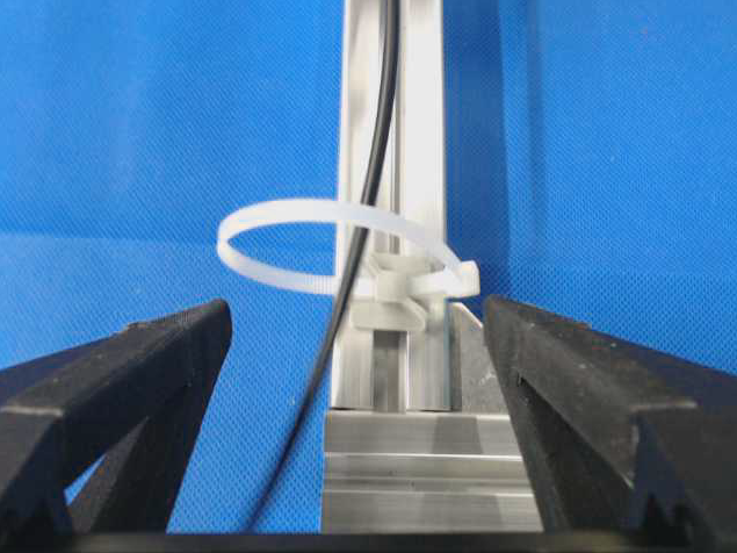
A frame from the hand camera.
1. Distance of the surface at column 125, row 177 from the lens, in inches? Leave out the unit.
9
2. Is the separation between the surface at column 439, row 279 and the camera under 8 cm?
no
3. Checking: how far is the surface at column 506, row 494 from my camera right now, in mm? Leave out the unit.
175
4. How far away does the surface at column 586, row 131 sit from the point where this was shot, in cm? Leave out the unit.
24
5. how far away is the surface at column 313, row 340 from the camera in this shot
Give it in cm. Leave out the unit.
22
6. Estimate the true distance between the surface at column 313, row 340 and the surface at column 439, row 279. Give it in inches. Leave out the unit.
2
